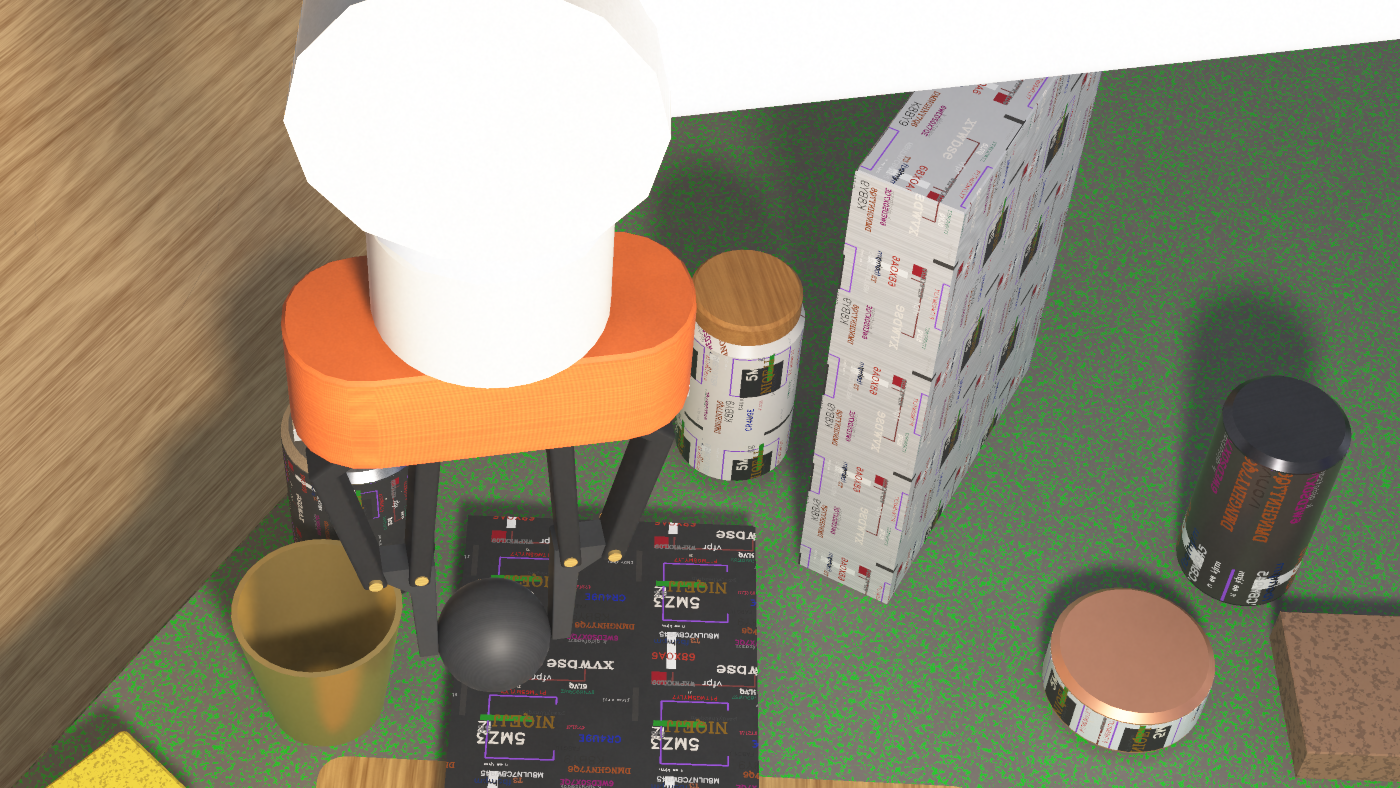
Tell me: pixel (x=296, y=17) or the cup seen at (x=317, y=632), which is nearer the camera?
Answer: The cup seen at (x=317, y=632)
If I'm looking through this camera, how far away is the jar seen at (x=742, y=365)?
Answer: About 121.9 cm
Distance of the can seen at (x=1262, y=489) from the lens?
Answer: About 118.5 cm
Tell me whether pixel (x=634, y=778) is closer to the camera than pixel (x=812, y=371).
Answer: Yes
